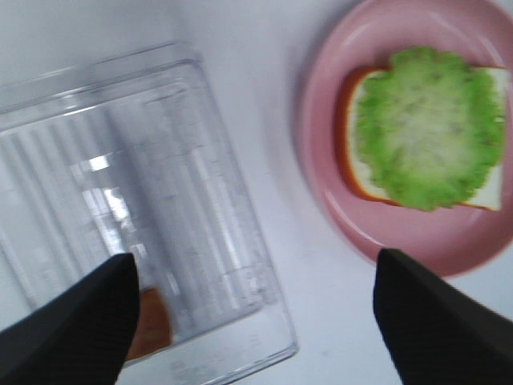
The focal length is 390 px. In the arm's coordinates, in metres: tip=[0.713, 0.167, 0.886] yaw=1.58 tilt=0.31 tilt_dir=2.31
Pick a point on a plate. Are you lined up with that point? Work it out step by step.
Plate: at (454, 240)
Where the gripper would land: (197, 185)
Offset right in the image ≈ 0.205 m
Offset up in the image ≈ -0.048 m
Image right, in the arm's axes = (cos(yaw), sin(yaw)) = (cos(1.58), sin(1.58)) = (-0.009, 1.000)
Image up, in the arm's axes = (-sin(yaw), cos(yaw)) = (-1.000, -0.009)
Move = offset right × image right + offset up × image up = 0.205 × (-0.009, 1.000) + (-0.048) × (-1.000, -0.009) = (0.046, 0.205) m
New position = tip + move = (0.713, 0.167) + (0.046, 0.205) = (0.759, 0.372) m
Length of the move = √(0.046² + 0.205²) = 0.210 m
Lined up (within 0.02 m)? 0.210 ≥ 0.02, so no
